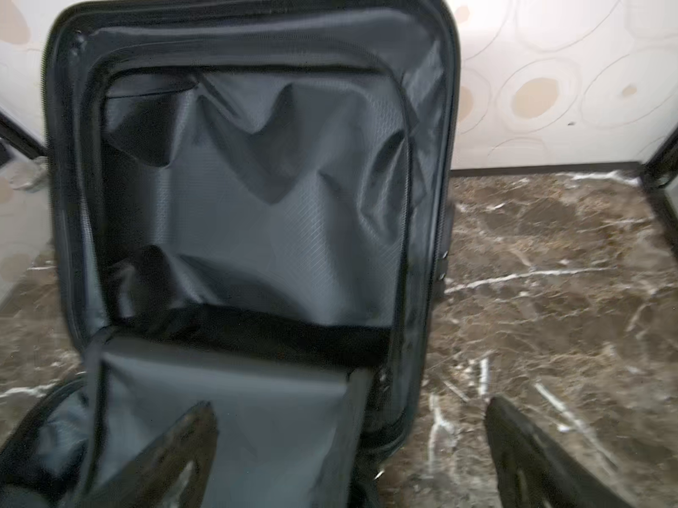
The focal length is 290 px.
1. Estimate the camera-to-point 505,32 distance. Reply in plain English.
Measured from the camera, point 505,32 is 339 mm away.
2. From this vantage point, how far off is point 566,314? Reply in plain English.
From the lens, point 566,314 is about 335 mm away.
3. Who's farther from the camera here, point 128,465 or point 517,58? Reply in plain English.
As for point 128,465 and point 517,58, the farther away is point 517,58.
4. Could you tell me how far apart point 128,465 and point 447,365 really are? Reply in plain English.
Straight-line distance, point 128,465 to point 447,365: 335 mm.
